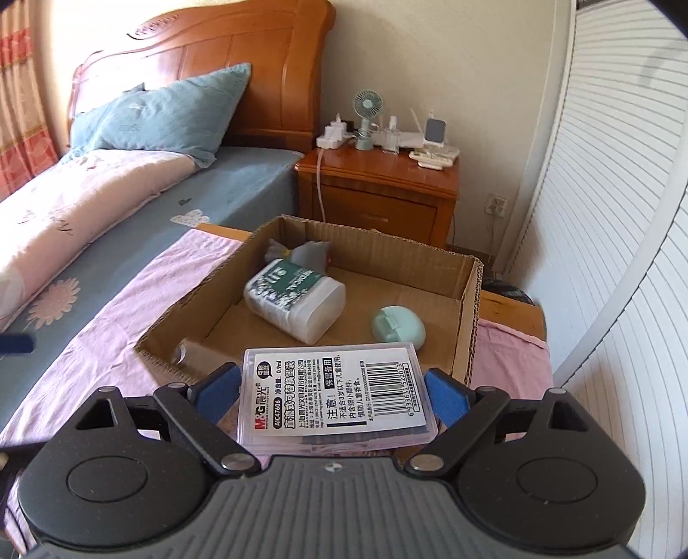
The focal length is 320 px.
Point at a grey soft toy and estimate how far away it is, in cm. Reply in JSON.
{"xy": [311, 255], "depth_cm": 36.1}
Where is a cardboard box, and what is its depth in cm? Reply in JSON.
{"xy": [383, 270], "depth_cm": 38.6}
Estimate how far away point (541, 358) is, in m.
0.315
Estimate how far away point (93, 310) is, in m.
0.469
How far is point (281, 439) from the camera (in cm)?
11.5
